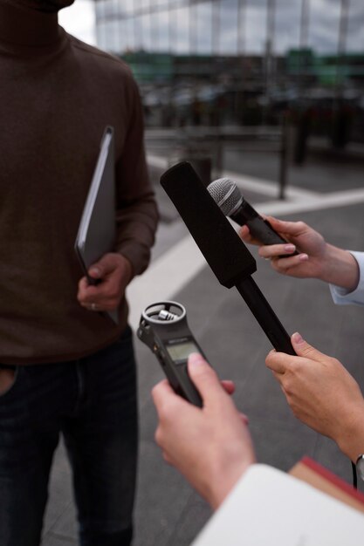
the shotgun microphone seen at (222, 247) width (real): 5cm
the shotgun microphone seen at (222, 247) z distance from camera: 102cm
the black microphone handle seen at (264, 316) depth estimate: 102cm
